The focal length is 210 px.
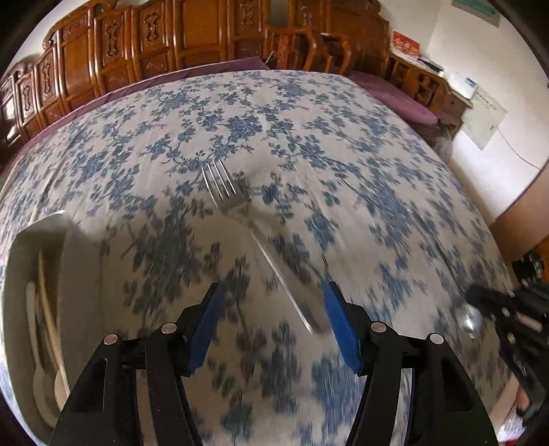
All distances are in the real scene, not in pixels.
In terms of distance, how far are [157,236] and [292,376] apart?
0.156 meters

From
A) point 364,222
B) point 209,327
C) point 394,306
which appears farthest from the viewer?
point 364,222

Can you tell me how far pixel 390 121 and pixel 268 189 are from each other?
1.070 ft

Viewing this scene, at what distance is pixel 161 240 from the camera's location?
0.164 metres

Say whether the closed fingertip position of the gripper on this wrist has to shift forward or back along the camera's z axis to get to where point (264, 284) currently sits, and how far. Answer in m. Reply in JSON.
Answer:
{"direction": "forward", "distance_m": 0.024}

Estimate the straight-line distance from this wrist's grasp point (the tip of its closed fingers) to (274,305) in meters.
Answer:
0.024

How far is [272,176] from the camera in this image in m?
0.211

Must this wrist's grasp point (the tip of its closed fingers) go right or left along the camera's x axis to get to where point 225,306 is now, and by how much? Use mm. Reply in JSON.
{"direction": "left", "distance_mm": 35}

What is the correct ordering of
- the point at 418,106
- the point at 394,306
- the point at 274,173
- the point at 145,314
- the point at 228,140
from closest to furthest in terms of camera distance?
the point at 145,314 → the point at 394,306 → the point at 274,173 → the point at 228,140 → the point at 418,106

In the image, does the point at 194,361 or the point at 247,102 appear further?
the point at 247,102

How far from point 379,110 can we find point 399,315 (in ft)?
1.338

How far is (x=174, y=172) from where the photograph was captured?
0.205 meters

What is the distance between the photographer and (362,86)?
653 millimetres

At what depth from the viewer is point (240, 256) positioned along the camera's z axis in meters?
0.164

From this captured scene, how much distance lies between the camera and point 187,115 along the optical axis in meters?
0.270

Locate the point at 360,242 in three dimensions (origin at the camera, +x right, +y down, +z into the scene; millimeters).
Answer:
(78, 8, 182)

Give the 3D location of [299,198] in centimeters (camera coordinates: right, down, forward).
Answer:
(2.4, -3.3, 20.0)

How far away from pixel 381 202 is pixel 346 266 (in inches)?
3.70

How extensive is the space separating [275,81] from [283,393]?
1.666ft

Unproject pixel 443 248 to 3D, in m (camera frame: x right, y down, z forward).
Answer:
(0.198, 0.017, 0.189)

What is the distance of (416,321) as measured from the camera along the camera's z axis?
0.477 feet

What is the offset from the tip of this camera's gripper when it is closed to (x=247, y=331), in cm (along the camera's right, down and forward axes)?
(-1.9, 3.4, 0.5)

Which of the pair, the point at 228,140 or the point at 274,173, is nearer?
the point at 274,173

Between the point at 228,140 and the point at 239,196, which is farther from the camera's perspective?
the point at 228,140

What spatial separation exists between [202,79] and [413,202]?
47.7 centimetres

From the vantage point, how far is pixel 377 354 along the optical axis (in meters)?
0.060

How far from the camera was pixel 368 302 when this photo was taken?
154 millimetres
